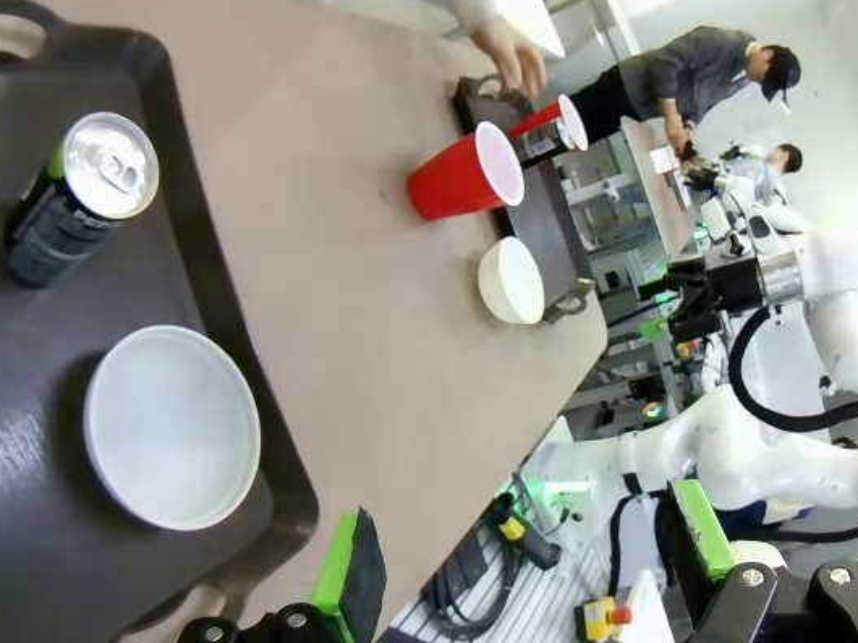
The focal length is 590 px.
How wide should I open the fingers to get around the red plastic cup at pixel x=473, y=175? ~0.082 m
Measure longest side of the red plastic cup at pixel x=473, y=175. ~0.127 m
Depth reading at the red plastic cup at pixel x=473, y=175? ~0.616 m
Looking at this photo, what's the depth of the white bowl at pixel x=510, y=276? ~0.760 m
